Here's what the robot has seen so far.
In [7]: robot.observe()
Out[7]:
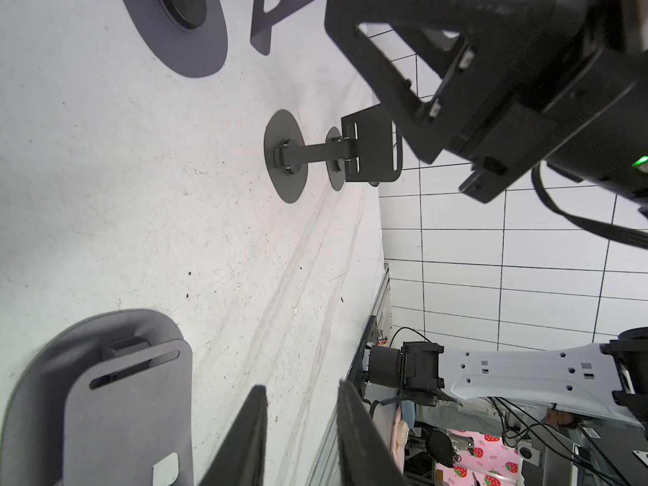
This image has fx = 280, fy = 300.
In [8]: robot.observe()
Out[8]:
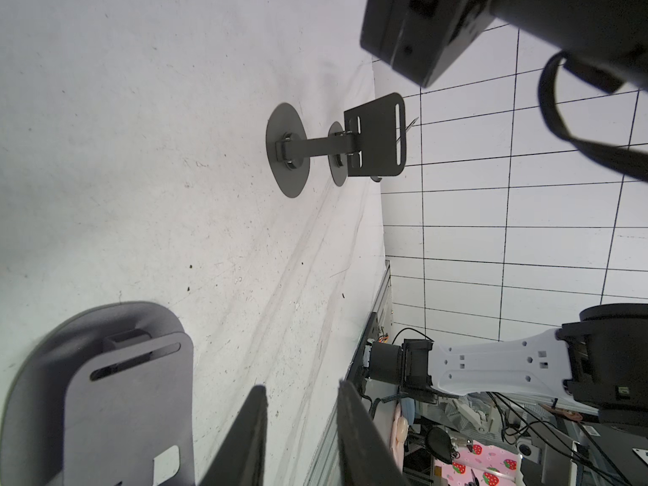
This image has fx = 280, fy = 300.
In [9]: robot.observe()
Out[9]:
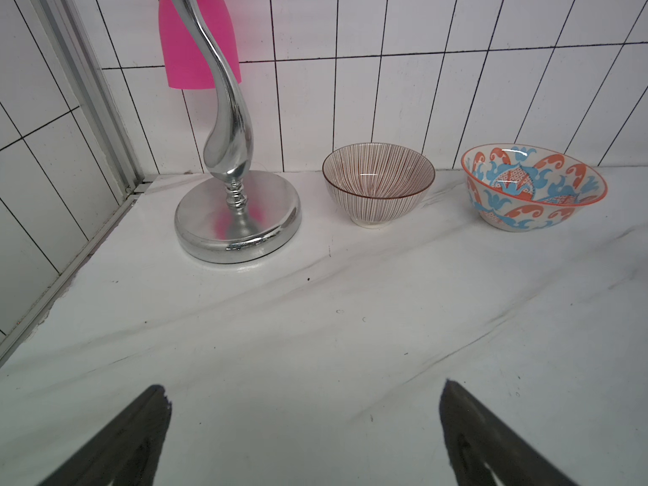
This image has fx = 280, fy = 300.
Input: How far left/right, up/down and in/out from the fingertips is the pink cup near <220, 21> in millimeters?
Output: 78 millimeters to the left, then 142 millimeters up, then 315 millimeters forward
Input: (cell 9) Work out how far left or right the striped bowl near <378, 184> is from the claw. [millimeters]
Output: 104 millimeters to the right
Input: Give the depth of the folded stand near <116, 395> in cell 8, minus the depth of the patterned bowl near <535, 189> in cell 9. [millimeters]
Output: -199 millimeters
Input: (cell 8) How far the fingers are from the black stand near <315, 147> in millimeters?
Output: ~211 millimeters
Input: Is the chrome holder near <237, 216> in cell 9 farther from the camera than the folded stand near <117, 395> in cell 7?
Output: Yes
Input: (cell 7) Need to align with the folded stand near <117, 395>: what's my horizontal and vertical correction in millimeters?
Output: 77 millimeters to the left, then 28 millimeters down
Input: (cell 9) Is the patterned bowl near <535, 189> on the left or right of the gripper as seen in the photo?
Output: Right
